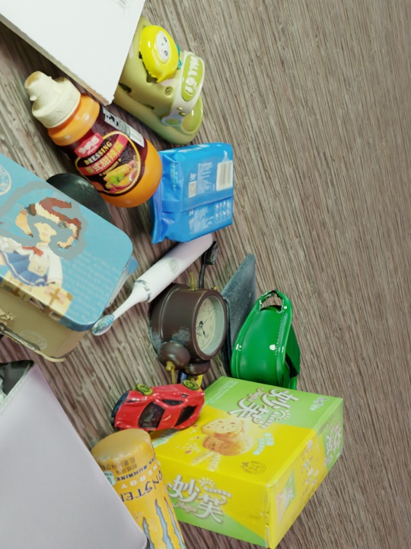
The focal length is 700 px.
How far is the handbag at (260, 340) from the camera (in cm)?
89.2
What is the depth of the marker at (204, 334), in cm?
81.8
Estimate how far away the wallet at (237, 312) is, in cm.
87.7
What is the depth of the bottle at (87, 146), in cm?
59.9
